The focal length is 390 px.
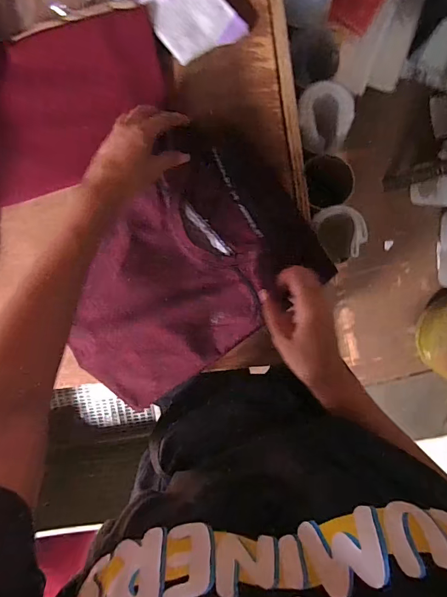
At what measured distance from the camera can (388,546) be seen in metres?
0.203

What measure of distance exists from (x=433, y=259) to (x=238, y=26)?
1.011 meters

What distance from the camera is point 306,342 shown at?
0.386 m

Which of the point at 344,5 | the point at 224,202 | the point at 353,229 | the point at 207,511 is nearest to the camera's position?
the point at 207,511

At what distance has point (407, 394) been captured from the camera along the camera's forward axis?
4.179 ft

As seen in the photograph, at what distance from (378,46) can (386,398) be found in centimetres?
101.8

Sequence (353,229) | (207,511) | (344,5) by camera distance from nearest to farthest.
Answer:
(207,511), (353,229), (344,5)

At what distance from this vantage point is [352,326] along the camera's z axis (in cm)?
127.6

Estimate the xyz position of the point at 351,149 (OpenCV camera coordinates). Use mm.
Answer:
(413, -482, 1220)

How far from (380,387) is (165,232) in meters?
1.053

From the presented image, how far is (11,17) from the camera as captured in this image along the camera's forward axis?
483 mm

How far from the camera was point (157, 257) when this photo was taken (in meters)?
0.500

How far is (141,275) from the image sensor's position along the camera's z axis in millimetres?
503

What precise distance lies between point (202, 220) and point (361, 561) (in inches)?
14.93

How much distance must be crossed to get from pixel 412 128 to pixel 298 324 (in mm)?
1128

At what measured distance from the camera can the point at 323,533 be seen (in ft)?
0.734

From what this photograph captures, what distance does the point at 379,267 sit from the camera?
1.241 metres

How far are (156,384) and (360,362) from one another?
0.940m

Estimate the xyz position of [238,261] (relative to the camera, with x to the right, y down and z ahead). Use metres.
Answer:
(0.020, -0.047, 0.488)

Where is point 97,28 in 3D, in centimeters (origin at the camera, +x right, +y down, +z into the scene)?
(-15.3, -33.0, 47.4)

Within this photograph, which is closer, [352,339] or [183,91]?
[183,91]

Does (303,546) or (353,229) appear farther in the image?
(353,229)
